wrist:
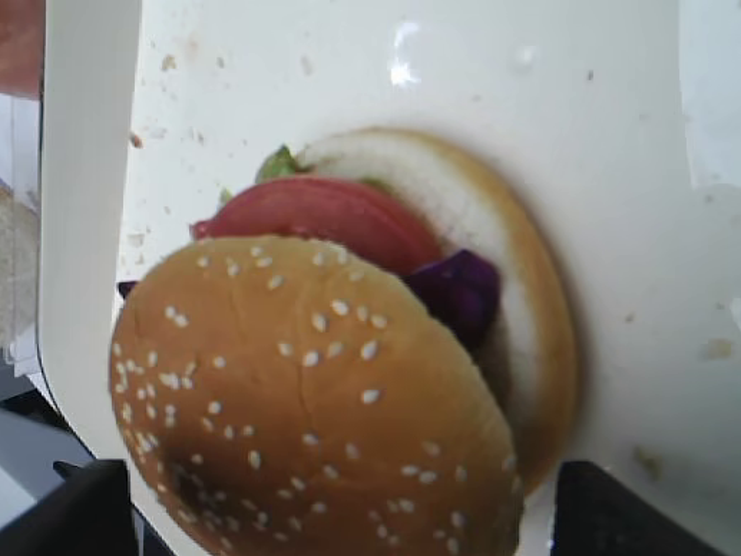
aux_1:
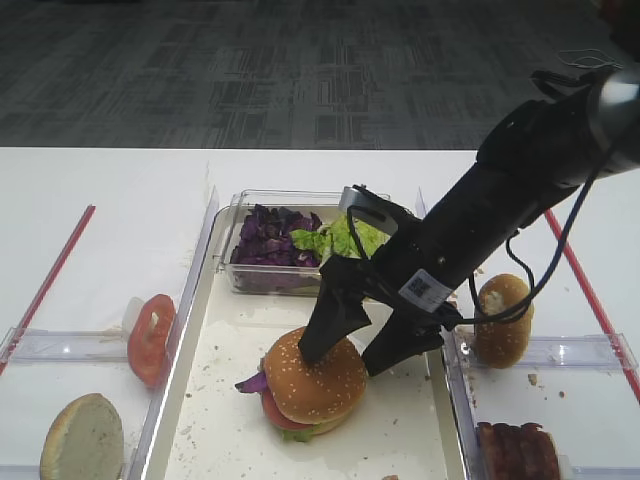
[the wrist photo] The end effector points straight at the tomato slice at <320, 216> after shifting 0 in to the left and 2 in up.
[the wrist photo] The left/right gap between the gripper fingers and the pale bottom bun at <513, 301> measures 1 in to the right.
